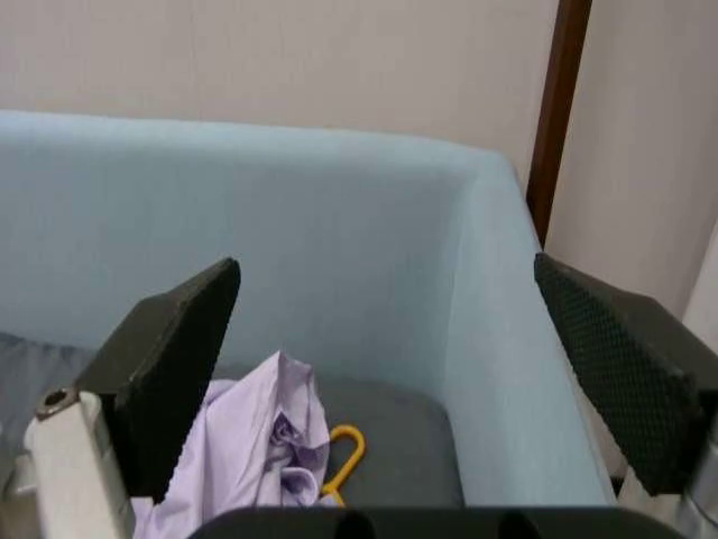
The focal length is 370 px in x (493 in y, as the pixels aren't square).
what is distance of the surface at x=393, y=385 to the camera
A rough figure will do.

30 in

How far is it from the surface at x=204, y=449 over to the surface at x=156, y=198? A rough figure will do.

18 in

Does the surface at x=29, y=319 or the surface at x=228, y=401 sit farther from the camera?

the surface at x=29, y=319

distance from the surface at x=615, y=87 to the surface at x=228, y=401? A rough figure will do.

33 in

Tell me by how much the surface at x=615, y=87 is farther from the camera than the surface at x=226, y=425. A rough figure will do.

10 in

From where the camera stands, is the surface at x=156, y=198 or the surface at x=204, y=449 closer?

the surface at x=204, y=449

